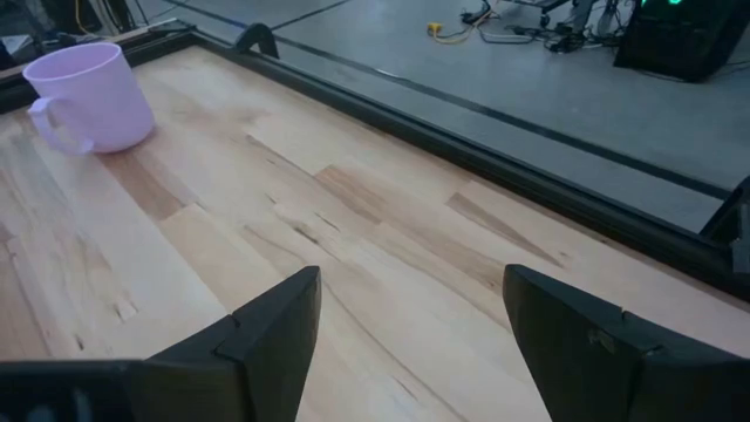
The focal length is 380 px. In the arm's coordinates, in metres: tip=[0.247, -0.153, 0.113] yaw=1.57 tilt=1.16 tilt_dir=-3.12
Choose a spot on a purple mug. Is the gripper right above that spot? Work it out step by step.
Purple mug: at (88, 96)
Spot straight below the gripper: below the image
Gap right in the image ≈ -0.289 m
Gap up in the image ≈ 0.267 m
Image right, in the arm's axes = (cos(yaw), sin(yaw)) = (cos(1.57), sin(1.57)) = (0.001, 1.000)
Image up, in the arm's axes = (-sin(yaw), cos(yaw)) = (-1.000, 0.001)
Move = gap right * image right + gap up * image up = -0.289 * (0.001, 1.000) + 0.267 * (-1.000, 0.001) = (-0.267, -0.289) m
Target = tip + move = (0.247, -0.153) + (-0.267, -0.289) = (-0.020, -0.442) m
Length of the move = sqrt((-0.267)^2 + (-0.289)^2) = 0.393 m
Lined up (within 0.02 m)? 0.393 >= 0.02, so no
